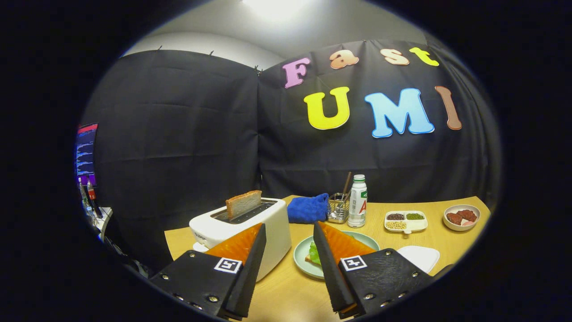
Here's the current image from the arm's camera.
Input: how far is the spot at <292, 126> from the spot at <350, 213> in real life
I need it in centimeters. Reply in plain English.
Output: It's about 79.1 centimetres.
Input: Between the spot at <350, 213> and the spot at <263, 65>, which is further from where the shot was taken? Reply in plain English.
Output: That's the spot at <263, 65>.
Input: The spot at <291, 99> or the spot at <170, 117>, farther from camera? Reply in plain English.
Output: The spot at <291, 99> is further.
Input: Compare the depth of the spot at <321, 273> and the spot at <292, 126>. Which is farther? Reply in plain English.
Output: The spot at <292, 126>, by depth.
Input: What's the length of the vector from the spot at <291, 99> to the spot at <263, 65> in centimeters? Reply in plain English.
Output: My estimate is 79.0 centimetres.
